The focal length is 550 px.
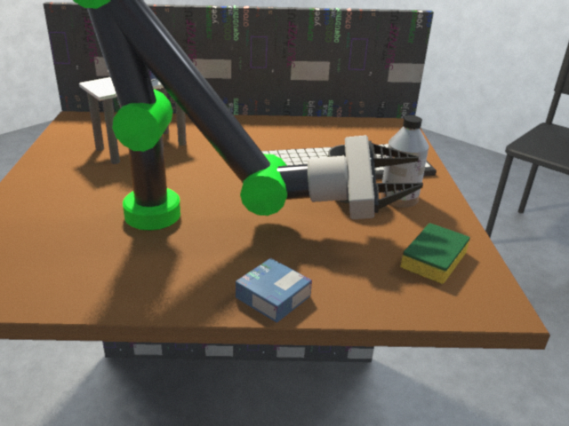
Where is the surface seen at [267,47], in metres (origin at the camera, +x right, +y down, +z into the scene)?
(-0.041, -0.388, 1.291)

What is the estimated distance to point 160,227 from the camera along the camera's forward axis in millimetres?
887

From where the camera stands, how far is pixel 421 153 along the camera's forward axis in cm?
93.8

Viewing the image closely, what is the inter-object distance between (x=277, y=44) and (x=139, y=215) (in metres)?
0.62

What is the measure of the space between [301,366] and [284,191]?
111.4 cm

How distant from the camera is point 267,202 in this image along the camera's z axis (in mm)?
850

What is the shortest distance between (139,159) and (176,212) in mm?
113

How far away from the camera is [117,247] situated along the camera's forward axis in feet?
2.77

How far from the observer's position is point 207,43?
1.28m

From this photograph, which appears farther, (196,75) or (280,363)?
(280,363)

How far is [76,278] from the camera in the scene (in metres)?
0.78

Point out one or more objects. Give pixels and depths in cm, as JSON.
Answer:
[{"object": "box", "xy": [273, 289], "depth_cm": 73.0}, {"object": "bottle", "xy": [407, 171], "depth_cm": 95.2}, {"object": "sponge", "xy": [435, 253], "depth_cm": 81.9}]

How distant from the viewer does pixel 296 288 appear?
0.73 metres

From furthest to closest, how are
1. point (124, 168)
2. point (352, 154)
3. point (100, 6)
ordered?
point (124, 168)
point (352, 154)
point (100, 6)

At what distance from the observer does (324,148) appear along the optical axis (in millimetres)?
1147

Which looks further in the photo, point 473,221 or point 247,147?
point 473,221

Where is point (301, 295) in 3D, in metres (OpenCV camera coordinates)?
(0.023, 0.112, 0.746)

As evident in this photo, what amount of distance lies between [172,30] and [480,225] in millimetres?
800
